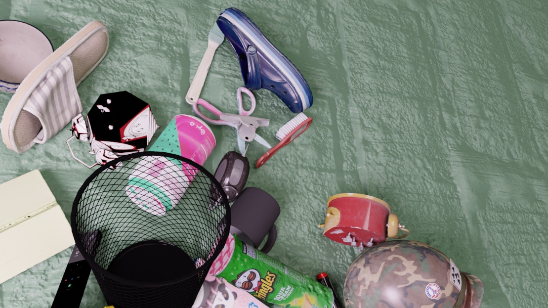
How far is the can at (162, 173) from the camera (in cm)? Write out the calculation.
Edge pixels: (199, 119), (139, 207)
True size ≈ 17.9 cm
Apparent size = √((199 - 139)² + (207 - 119)²) = 107 px
Focal length ≈ 450 px
Depth = focal length × true size / apparent size = 450 × 17.9 / 107 = 75.3 cm
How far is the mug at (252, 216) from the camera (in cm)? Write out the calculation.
Edge pixels: (255, 187), (255, 247)
True size ≈ 10.6 cm
Apparent size = 247 - 187 = 60 px
Depth = focal length × true size / apparent size = 450 × 10.6 / 60 = 79.5 cm
